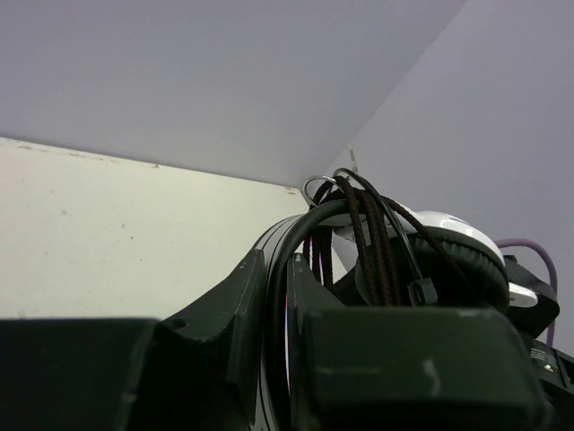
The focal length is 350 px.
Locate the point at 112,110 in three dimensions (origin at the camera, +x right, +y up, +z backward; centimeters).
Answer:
(-32.2, 19.8, -63.2)

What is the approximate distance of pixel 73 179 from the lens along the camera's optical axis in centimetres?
60.8

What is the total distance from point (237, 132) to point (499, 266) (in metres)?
0.670

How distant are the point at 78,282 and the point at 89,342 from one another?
54.4 centimetres

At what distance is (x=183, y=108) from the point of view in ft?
2.257

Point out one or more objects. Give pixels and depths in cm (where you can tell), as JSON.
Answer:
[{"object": "cord", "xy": [372, 237]}, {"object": "black headband", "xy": [281, 287]}, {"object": "ear cup", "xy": [453, 256], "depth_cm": 20.8}]

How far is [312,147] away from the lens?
94.5 centimetres

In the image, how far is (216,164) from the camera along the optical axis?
0.849 m

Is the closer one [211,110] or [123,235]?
[123,235]

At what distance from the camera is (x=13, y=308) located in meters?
0.426

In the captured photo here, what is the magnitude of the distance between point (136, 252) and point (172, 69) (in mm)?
328

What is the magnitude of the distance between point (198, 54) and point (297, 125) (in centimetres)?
30.6

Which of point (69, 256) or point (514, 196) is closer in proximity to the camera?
point (69, 256)

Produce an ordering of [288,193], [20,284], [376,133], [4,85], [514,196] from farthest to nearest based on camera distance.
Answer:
[288,193], [376,133], [514,196], [4,85], [20,284]

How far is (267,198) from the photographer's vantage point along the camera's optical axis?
3.062ft

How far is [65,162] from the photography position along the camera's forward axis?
24.43 inches

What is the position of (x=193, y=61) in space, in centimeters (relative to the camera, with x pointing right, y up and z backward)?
(-17.2, 28.4, -62.3)

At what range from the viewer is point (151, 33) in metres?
0.557
